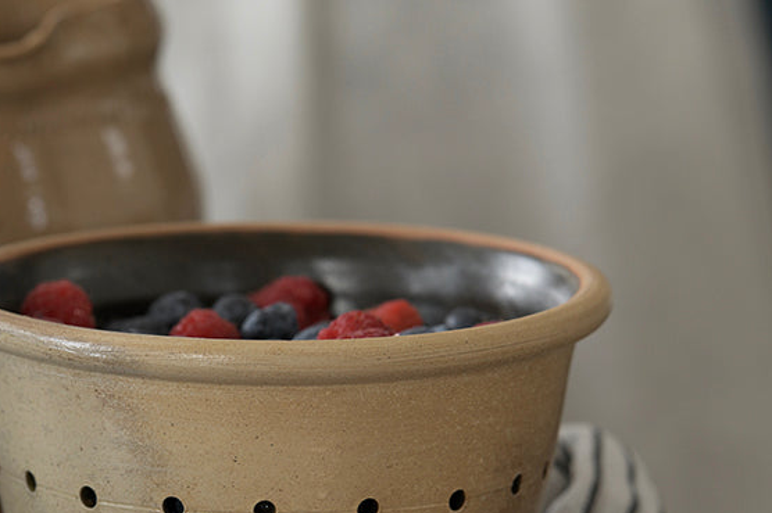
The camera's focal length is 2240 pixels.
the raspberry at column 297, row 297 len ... 1 in.
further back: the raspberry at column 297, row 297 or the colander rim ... The raspberry.
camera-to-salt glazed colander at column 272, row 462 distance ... 22 in.
